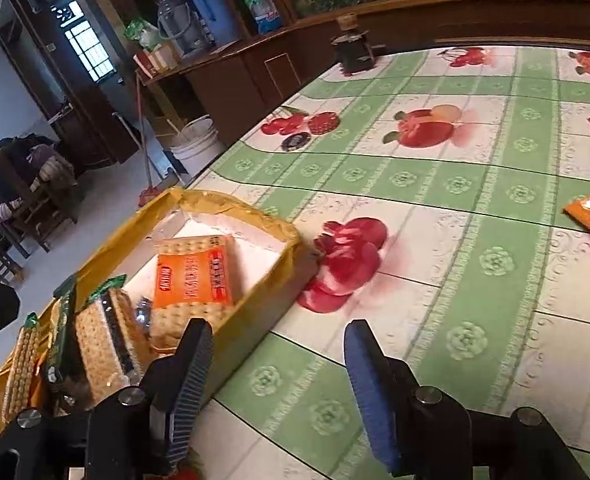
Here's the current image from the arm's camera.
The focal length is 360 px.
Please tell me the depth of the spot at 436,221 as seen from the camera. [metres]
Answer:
0.240 metres
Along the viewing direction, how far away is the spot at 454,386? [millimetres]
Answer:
157 millimetres
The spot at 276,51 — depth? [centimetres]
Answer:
130.8 centimetres
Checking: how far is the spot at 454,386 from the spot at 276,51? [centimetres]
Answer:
143.1 centimetres
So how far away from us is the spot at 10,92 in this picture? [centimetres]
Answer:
331.9 centimetres
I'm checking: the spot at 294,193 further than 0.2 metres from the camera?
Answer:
yes
